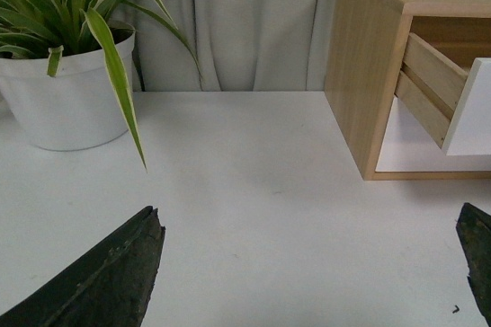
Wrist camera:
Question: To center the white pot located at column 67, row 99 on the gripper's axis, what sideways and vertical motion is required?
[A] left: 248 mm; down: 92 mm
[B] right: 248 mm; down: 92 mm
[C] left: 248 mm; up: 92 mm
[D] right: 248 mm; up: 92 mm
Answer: [A]

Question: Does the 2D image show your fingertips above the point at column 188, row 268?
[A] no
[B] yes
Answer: [B]

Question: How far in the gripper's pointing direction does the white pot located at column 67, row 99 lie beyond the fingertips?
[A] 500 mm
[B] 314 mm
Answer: [B]

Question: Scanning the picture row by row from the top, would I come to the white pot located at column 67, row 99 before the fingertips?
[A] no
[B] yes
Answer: [B]

